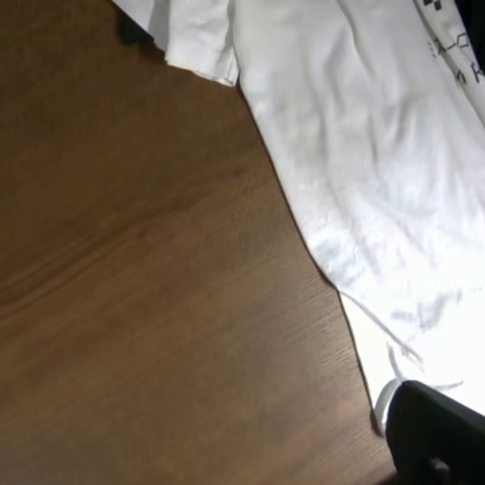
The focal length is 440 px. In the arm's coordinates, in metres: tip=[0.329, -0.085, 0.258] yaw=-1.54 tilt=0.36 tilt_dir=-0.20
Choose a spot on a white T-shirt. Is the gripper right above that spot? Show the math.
White T-shirt: pixel (392, 175)
Spot straight below the gripper: (159, 259)
Offset right in the image ~ 0.192 m
Offset up in the image ~ 0.069 m
Image right, in the arm's axes = (cos(yaw), sin(yaw)) = (cos(-1.54), sin(-1.54)) = (0.031, -1.000)
Image up, in the arm's axes = (-sin(yaw), cos(yaw)) = (1.000, 0.031)
Move = offset right * image right + offset up * image up = 0.192 * (0.031, -1.000) + 0.069 * (1.000, 0.031) = (0.075, -0.190) m
Goal = tip + move = (0.329, -0.085) + (0.075, -0.190) = (0.404, -0.275) m
Distance to move = sqrt(0.075**2 + (-0.190)**2) = 0.204 m
Lined up (within 0.02 m)? 0.204 >= 0.02, so no
